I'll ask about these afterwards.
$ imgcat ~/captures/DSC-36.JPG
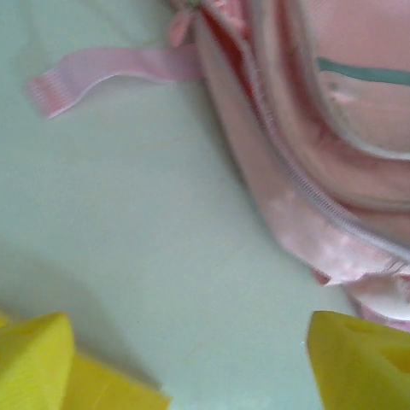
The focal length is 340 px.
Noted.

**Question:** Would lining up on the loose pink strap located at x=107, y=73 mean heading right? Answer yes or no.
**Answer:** no

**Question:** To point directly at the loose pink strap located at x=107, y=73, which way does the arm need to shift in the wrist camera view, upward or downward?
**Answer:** up

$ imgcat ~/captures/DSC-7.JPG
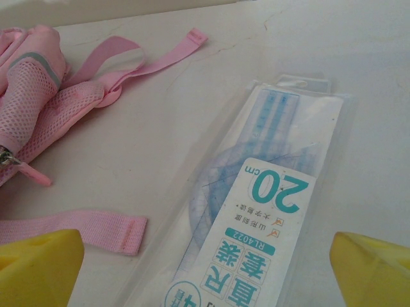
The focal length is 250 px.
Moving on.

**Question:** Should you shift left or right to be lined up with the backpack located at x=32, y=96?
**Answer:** left

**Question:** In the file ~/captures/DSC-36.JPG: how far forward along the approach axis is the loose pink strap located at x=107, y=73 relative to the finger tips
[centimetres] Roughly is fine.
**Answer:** 16 cm

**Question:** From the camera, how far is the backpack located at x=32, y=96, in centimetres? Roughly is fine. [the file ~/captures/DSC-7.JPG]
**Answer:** 21 cm

